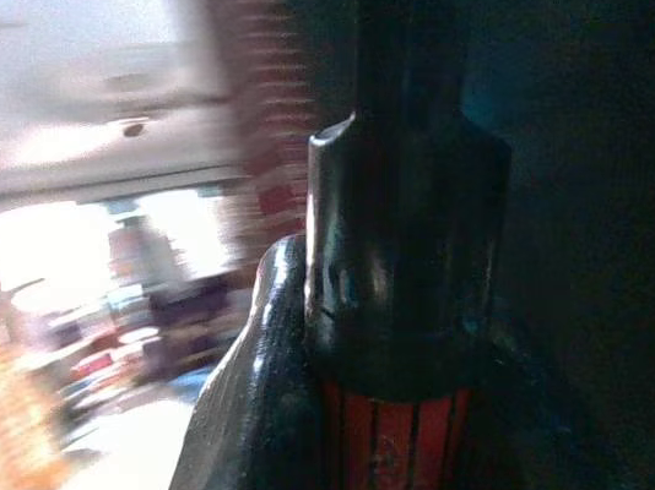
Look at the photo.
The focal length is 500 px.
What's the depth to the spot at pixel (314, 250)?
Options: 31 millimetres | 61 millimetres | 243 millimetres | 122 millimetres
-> 61 millimetres
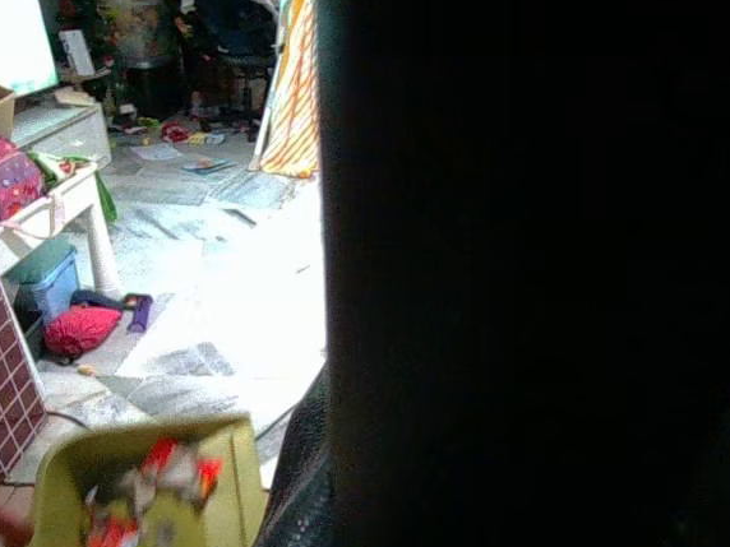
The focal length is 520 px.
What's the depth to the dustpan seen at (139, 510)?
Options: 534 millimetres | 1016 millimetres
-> 534 millimetres
